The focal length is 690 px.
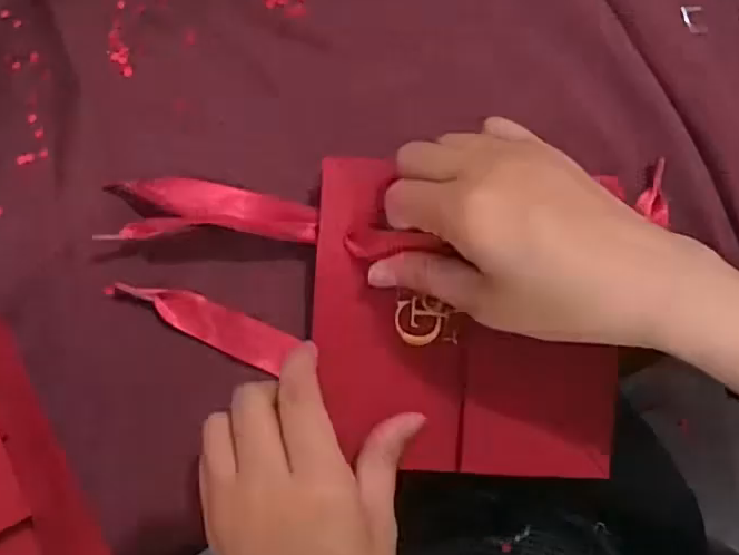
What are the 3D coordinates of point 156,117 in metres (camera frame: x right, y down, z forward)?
(-0.108, -0.084, 0.331)

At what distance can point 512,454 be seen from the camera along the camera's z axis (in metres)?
0.29

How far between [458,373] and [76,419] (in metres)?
0.18

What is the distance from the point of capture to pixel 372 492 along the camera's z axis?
0.900ft

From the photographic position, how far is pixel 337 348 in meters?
0.30

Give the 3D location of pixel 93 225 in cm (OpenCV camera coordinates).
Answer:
(-13.9, -2.9, 32.6)

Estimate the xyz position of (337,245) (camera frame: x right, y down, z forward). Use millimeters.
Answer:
(-14, -14, 303)

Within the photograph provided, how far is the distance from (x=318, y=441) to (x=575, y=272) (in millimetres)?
113

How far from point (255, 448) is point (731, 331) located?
0.19m

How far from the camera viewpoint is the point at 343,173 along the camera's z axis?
0.30m

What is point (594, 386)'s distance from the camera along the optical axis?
0.975 ft

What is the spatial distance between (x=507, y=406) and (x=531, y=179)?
105mm

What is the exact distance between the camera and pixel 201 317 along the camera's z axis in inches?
12.33

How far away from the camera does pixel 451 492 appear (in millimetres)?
379

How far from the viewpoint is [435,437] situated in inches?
11.64

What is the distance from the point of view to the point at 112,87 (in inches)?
13.28
